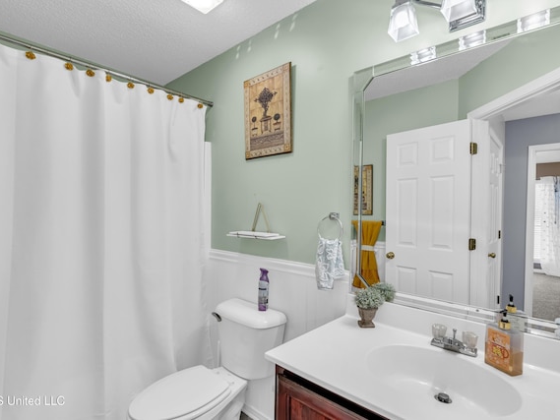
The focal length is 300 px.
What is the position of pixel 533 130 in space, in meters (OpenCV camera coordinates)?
(0.83, -0.26, 0.96)

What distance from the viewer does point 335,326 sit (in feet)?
4.16

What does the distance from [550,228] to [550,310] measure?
0.27m

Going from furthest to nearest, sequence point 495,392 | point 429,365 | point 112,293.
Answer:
1. point 112,293
2. point 429,365
3. point 495,392

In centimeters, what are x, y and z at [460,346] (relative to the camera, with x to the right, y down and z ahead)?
(62, 47, 101)

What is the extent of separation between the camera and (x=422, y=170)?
1203 millimetres

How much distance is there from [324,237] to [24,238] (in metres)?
1.36

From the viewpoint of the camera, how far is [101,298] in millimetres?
1574

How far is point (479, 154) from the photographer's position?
107cm

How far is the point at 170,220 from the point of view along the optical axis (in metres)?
1.86

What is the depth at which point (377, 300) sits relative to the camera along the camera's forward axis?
122cm

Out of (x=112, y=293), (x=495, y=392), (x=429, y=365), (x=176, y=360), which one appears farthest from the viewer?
(x=176, y=360)

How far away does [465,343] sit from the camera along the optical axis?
103cm

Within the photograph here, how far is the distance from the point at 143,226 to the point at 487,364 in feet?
5.46

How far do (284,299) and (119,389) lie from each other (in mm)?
972

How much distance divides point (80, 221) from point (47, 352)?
0.61 metres

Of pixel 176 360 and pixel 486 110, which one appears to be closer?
pixel 486 110

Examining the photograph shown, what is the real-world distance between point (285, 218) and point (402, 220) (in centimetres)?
64

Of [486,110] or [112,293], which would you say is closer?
[486,110]

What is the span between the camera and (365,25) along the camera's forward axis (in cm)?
134

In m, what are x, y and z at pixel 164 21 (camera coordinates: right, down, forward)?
(-0.63, -1.03, 1.69)

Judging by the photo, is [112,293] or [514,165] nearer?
[514,165]

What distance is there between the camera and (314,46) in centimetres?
153
